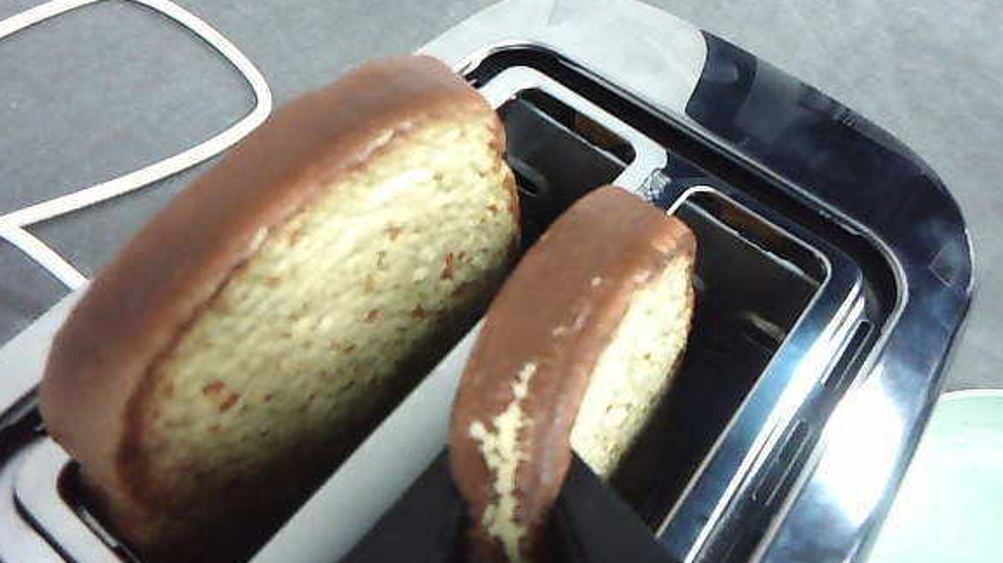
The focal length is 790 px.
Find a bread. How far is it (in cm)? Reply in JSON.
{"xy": [230, 357], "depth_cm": 13.2}
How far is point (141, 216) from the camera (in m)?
0.398
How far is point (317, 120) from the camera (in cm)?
13.4
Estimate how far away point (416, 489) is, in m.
0.101
